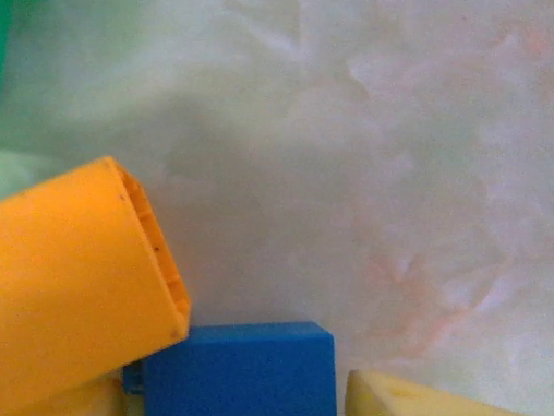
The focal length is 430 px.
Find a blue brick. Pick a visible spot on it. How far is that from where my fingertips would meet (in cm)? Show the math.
Where the fingertips would meet: pixel (234, 394), depth ≈ 9.3 cm
Blue brick: pixel (241, 407), depth ≈ 8.1 cm
Ahead = object depth - fingertip depth = 8.1 - 9.3 = -1.2 cm
Right of the fingertips ≈ 0.1 cm
Down from the fingertips ≈ -0.2 cm
Straight-line distance = sqrt(ahead^2 + right^2 + down^2) = sqrt((-1.2)^2 + 0.1^2 + (-0.2)^2) = 1.2 cm
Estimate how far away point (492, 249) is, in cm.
10.2
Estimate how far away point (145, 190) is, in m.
0.099
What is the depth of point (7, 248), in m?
0.066
